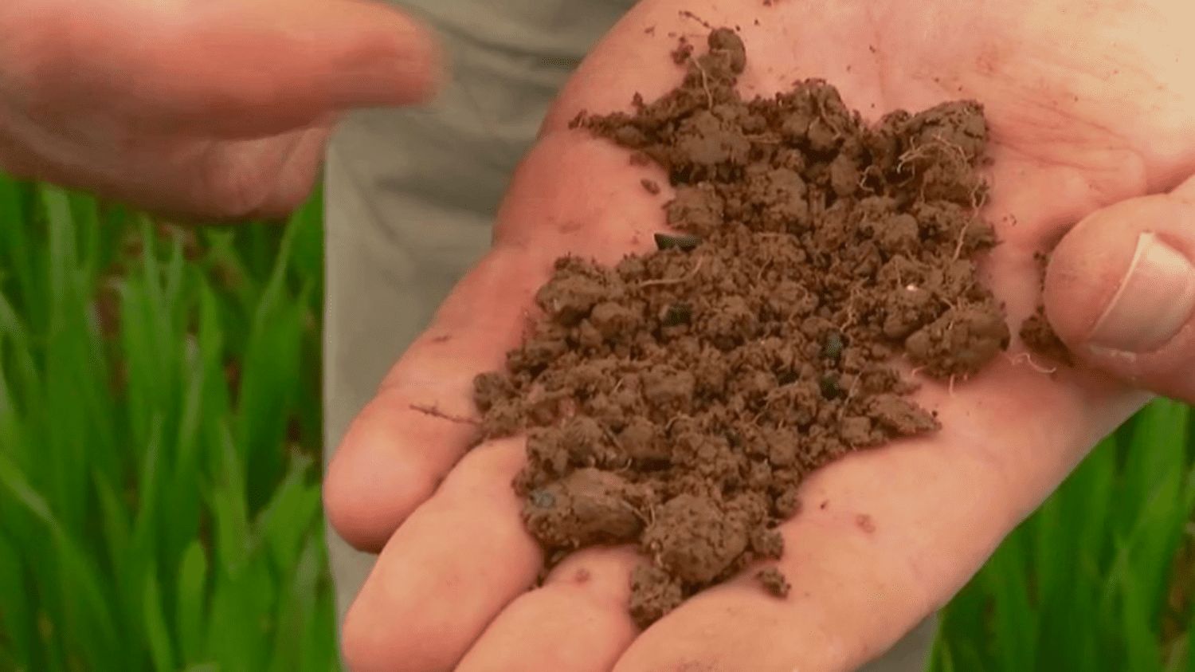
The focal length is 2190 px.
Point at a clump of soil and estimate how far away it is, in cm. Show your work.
Location: (748, 325)
Edge pixels: (552, 560), (939, 105)
Size in the image = sqrt((939 - 552)^2 + (560 - 105)^2) = 597 px
True size ≈ 8.6 cm
Distance = focal length * true size / size in the image = 2190 * 8.6 / 597 = 31.5 cm
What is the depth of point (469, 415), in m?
0.306
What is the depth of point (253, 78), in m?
0.251
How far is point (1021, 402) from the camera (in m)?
0.310
